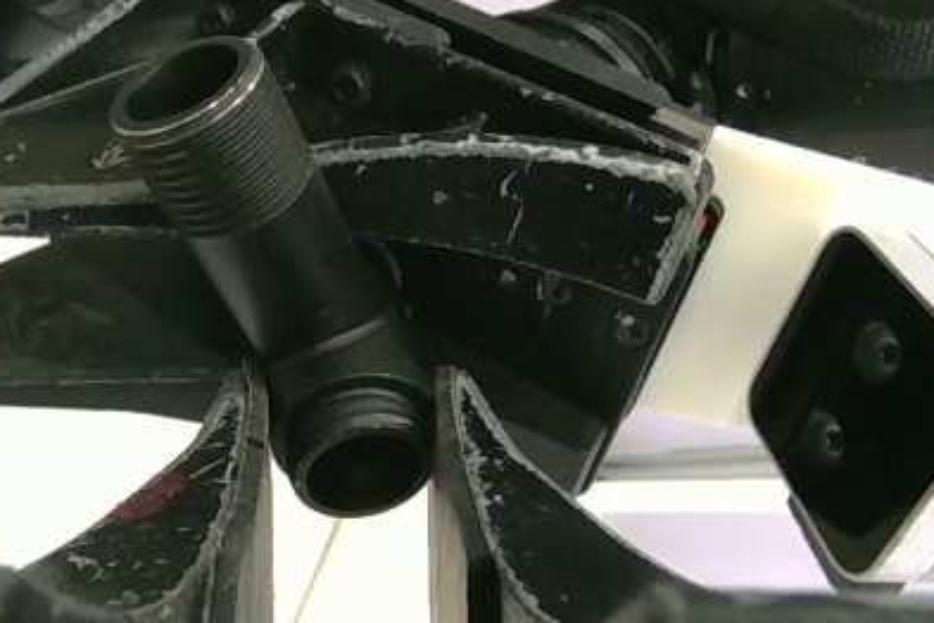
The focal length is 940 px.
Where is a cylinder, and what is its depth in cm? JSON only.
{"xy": [203, 117], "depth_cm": 11.1}
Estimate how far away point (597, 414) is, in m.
0.167
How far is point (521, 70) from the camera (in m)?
0.158
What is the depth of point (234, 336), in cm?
15.5
